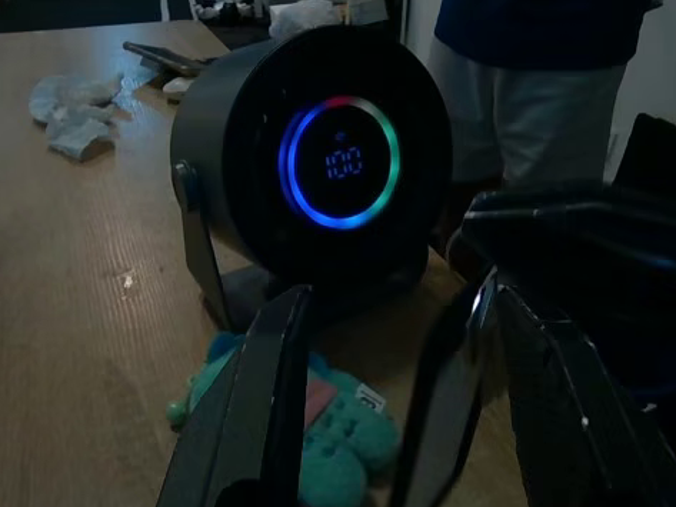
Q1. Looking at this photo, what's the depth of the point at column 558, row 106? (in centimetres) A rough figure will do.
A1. Approximately 88 centimetres.

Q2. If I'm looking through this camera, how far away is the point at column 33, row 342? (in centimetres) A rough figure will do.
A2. Roughly 35 centimetres.

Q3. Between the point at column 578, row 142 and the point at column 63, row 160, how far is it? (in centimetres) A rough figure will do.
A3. I get 74 centimetres.

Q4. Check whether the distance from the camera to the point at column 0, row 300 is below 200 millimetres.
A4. no

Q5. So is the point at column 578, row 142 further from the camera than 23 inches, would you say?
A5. yes

